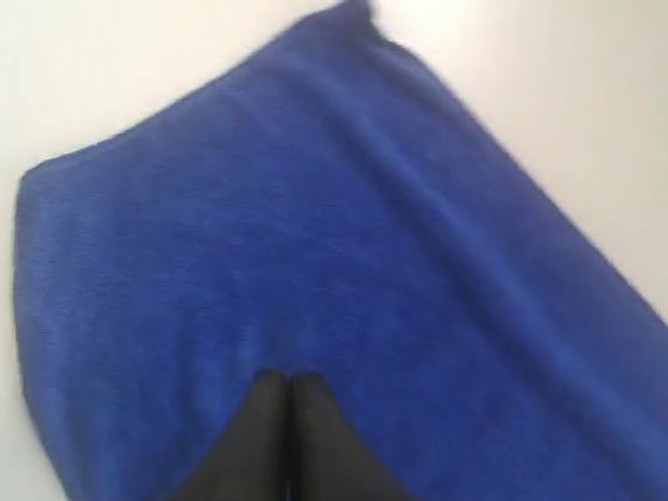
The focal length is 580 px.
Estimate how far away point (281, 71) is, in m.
0.35
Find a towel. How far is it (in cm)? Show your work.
Position in the image: (323, 263)
Edges: (16, 285), (630, 285)
Apparent size = 630 - 16 = 614 px
Actual size ~ 30.5 cm
Distance from the camera = focal length * actual size / apparent size = 580 * 30.5 / 614 = 28.8 cm
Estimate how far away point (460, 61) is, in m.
0.34
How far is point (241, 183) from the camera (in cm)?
32.7
